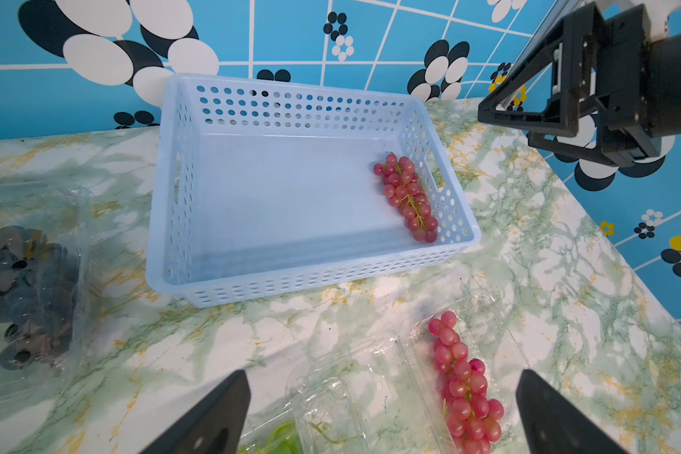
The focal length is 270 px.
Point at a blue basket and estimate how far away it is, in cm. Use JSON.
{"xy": [273, 216], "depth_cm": 36.2}
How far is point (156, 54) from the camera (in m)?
0.34
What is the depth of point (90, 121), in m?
0.35
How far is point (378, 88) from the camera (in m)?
0.55
